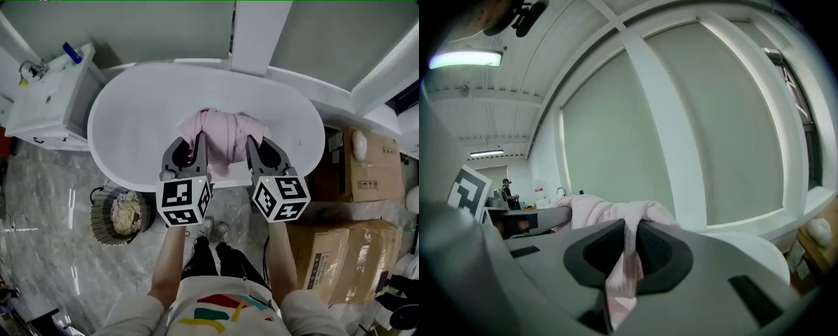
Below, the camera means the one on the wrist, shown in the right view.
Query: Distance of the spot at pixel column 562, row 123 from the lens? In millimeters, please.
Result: 1558 mm
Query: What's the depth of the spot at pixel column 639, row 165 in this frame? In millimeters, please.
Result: 886 mm
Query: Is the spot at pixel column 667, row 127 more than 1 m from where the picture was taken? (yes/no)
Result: no
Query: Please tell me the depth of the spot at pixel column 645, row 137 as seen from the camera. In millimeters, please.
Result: 831 mm
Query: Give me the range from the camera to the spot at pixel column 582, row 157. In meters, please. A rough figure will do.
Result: 1.29 m
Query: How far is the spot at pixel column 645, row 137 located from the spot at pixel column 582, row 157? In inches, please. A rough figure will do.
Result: 37 in
